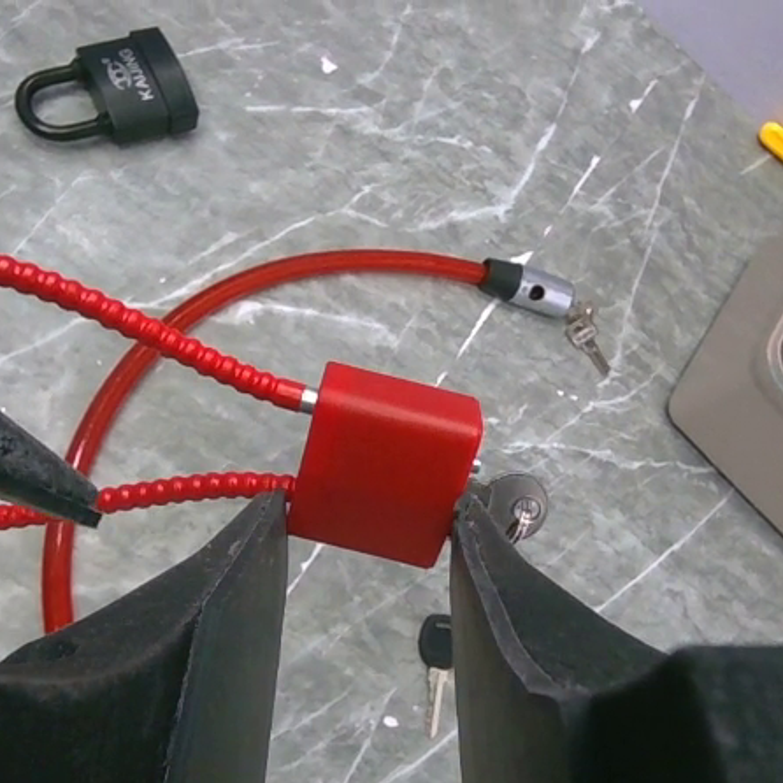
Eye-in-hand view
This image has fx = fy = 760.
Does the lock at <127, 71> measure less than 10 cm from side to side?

yes

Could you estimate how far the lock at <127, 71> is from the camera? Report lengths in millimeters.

406 mm from the camera.

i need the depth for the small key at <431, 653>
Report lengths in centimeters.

Approximately 41 cm.

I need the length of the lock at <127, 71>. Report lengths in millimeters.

Estimated 88 mm.

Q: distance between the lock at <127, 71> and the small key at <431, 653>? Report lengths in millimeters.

My estimate is 353 mm.

